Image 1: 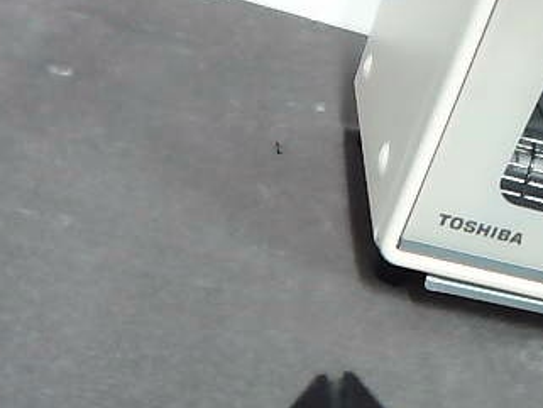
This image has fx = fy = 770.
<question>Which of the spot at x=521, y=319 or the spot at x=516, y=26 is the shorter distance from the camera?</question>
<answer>The spot at x=516, y=26 is in front.</answer>
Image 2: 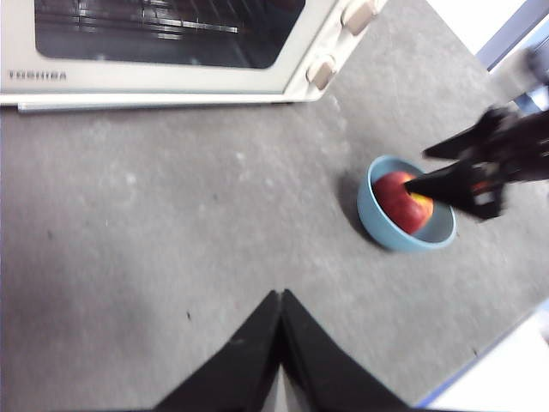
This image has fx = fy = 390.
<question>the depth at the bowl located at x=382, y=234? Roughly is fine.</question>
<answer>I'd say 17 in.</answer>
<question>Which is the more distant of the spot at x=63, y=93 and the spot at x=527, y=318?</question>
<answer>It's the spot at x=527, y=318.</answer>
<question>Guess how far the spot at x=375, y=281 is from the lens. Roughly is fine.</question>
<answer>17 in or so.</answer>
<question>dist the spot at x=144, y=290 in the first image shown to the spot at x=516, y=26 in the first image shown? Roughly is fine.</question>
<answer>Roughly 7 in.</answer>
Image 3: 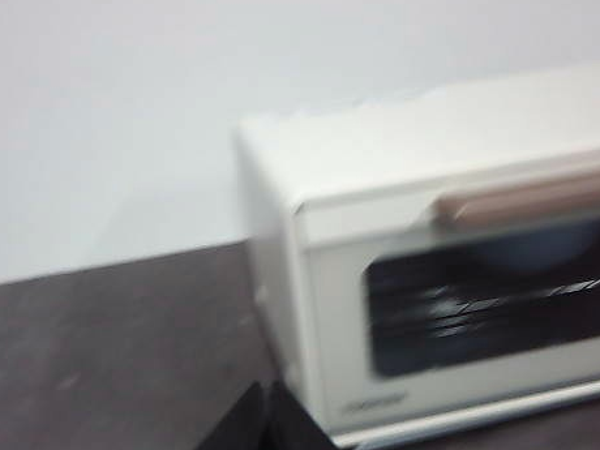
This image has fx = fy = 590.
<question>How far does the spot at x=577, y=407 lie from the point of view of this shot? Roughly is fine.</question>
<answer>17 in or so.</answer>
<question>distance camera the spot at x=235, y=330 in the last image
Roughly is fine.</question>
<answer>23 in.</answer>
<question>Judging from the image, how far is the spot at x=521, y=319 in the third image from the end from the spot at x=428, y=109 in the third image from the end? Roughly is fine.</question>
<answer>About 5 in.</answer>
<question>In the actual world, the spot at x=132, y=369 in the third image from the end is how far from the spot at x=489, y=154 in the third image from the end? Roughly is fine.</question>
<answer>About 7 in.</answer>
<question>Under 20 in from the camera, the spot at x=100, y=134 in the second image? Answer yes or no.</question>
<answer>Yes</answer>
